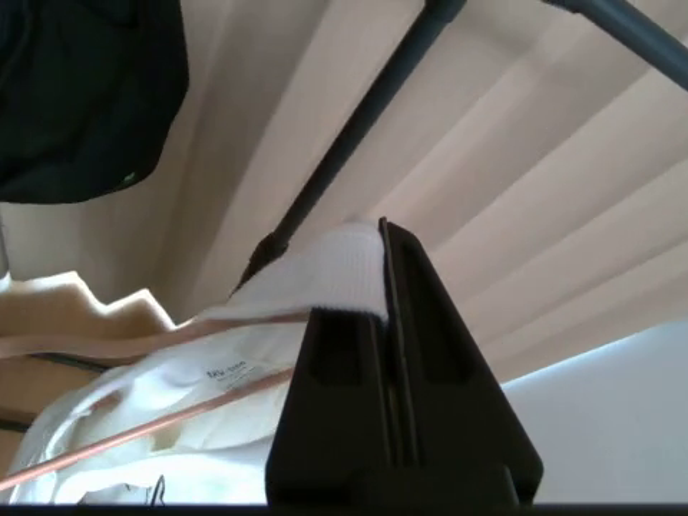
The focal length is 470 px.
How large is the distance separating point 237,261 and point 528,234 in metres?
0.663

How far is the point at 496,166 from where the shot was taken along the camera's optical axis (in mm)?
784

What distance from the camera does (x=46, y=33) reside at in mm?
398

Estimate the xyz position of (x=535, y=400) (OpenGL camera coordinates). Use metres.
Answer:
(0.556, -0.416, -1.363)

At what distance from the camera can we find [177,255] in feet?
3.813

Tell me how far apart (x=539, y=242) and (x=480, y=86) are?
391 mm

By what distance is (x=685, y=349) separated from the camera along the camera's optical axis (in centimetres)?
102.2

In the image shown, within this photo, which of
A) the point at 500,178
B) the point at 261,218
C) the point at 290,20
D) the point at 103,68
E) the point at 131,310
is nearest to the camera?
the point at 103,68

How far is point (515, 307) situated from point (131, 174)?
90.5 cm

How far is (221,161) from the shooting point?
858mm

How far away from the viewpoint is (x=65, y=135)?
506 mm

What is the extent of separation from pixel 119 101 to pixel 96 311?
2.913 ft

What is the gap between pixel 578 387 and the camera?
48.87 inches

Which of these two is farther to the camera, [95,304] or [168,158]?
[95,304]

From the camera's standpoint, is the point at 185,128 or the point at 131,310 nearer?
the point at 185,128

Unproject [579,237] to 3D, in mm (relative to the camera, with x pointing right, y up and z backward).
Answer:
(450, 39, -897)

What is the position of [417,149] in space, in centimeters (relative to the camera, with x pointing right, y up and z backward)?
(12.1, 17.8, -77.2)

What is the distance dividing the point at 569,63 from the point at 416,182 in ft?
1.001

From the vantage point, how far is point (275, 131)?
0.765m

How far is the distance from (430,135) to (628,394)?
2.716ft

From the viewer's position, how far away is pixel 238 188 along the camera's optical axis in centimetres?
88.4

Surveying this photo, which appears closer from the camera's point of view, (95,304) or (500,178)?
(500,178)

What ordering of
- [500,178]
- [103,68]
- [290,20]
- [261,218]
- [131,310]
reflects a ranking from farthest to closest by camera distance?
[131,310] → [261,218] → [500,178] → [290,20] → [103,68]
